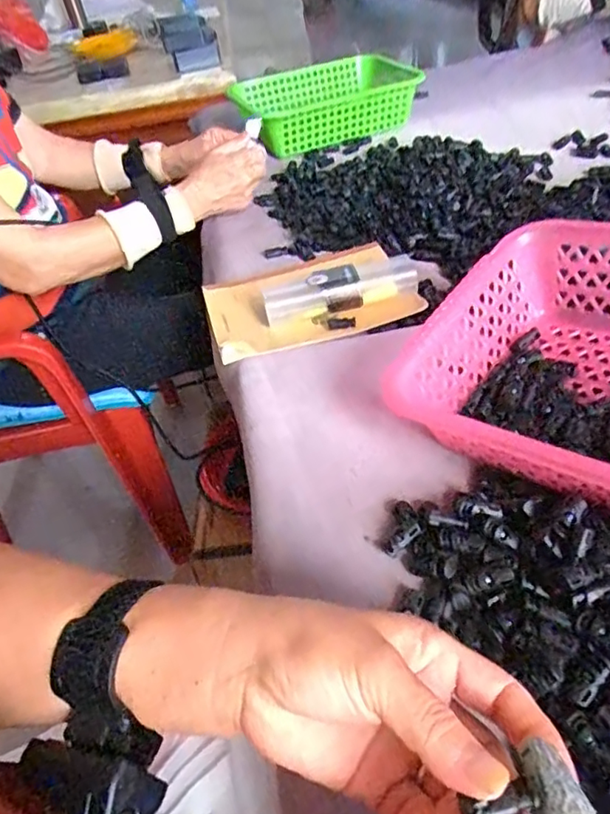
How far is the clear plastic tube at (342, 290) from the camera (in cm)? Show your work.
Endpoints: (264, 307), (417, 269)
Actual size ~ 16.0 cm
Apparent size = sqrt((417 - 264)**2 + (307 - 269)**2) = 158 px
Focal length ~ 560 px
Depth = focal length * actual size / apparent size = 560 * 16.0 / 158 = 56.7 cm
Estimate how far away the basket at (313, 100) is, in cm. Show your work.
Endpoints: (241, 115), (424, 74)
Actual size ~ 32.7 cm
Apparent size = sqrt((424 - 241)**2 + (115 - 74)**2) = 188 px
Depth = focal length * actual size / apparent size = 560 * 32.7 / 188 = 97.4 cm
